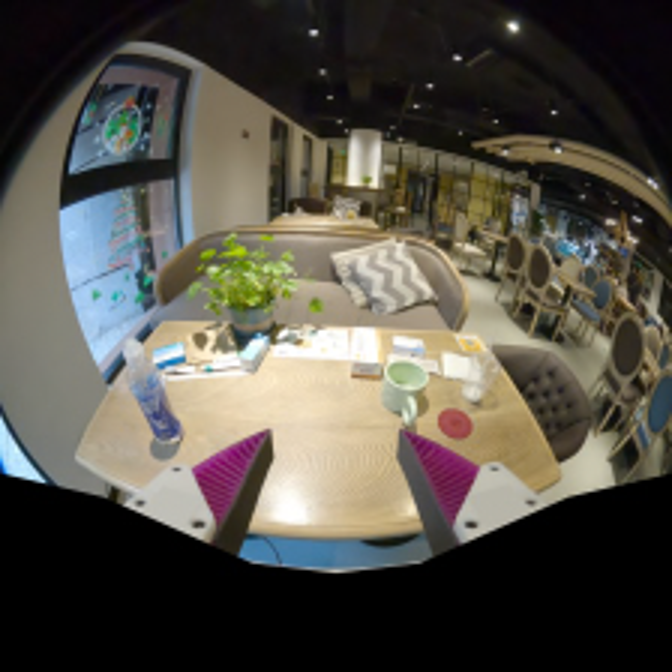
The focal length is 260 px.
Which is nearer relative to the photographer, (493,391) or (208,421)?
(208,421)

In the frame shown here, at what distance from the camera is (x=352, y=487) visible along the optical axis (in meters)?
0.409

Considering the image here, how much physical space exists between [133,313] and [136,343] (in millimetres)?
1331

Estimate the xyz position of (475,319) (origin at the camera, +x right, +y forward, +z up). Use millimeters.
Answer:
(1480, 2541, 162)

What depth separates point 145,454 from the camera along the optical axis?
1.283ft

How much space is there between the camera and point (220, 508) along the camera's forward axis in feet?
0.234

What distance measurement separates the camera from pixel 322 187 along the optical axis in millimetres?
5490

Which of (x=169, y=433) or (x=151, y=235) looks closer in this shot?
(x=169, y=433)

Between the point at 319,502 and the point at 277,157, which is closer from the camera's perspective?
the point at 319,502

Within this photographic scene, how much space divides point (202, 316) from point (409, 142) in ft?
19.385

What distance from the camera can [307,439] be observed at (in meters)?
0.495

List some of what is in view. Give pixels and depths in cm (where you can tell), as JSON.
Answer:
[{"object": "light wooden table", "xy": [316, 451], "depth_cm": 47.2}, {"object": "clear water bottle", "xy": [154, 400]}, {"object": "grey sofa", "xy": [310, 262], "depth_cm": 167.6}, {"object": "green cup", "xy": [406, 382]}, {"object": "red coaster", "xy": [457, 424], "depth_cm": 53.6}, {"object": "white cup", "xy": [472, 376], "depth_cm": 58.6}]

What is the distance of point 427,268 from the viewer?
1551 mm

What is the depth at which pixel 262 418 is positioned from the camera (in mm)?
527

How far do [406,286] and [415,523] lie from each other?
128.4 centimetres

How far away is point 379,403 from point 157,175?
6.201 ft

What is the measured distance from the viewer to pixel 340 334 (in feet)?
2.705

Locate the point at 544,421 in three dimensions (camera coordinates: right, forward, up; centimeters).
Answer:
(85.8, 77.6, -36.1)
